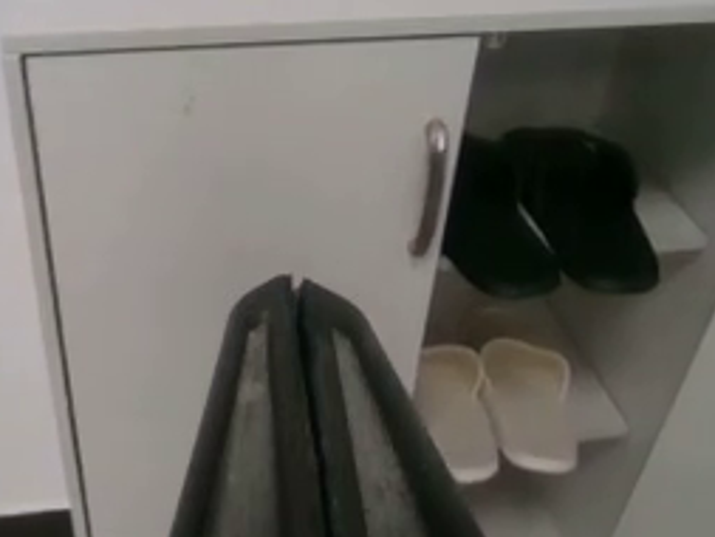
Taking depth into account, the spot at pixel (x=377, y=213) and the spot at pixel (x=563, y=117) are 37.9 centimeters apart.
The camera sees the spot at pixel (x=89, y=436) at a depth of 56.3 centimeters.
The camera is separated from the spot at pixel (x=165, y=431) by 58.2 centimeters.
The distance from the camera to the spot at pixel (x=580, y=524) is 91.8 centimeters.
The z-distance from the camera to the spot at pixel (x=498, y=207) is 69.9 centimeters.
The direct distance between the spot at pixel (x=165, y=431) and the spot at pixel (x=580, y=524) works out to 49.6 centimeters.
